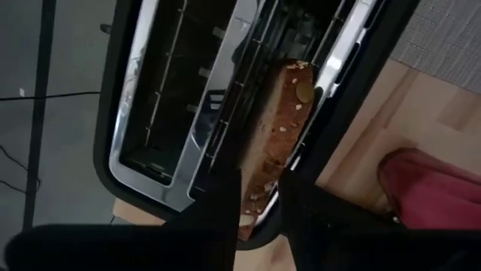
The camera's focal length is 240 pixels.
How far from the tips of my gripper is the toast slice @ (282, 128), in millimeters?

About 26 millimeters.

